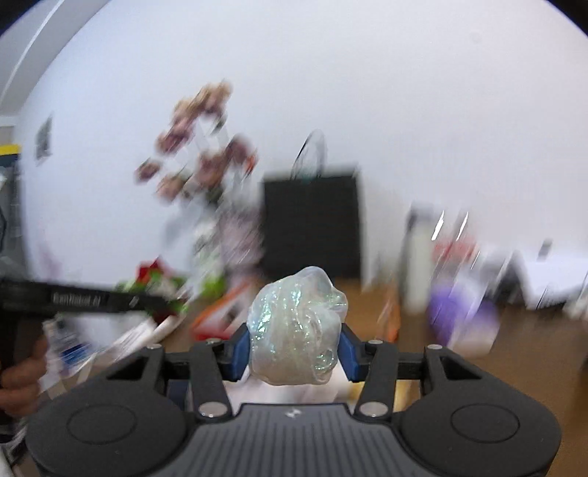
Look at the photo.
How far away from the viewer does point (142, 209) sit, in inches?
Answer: From the viewpoint of this photo, point (142, 209) is 37.7 in away.
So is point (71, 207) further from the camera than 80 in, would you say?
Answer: No.
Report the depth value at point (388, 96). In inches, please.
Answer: Point (388, 96) lies at roughly 23.5 in from the camera.
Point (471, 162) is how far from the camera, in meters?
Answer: Point (471, 162) has a depth from the camera of 0.575 m.
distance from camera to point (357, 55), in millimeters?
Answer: The estimated depth of point (357, 55) from the camera is 586 mm.
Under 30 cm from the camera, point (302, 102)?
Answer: No.
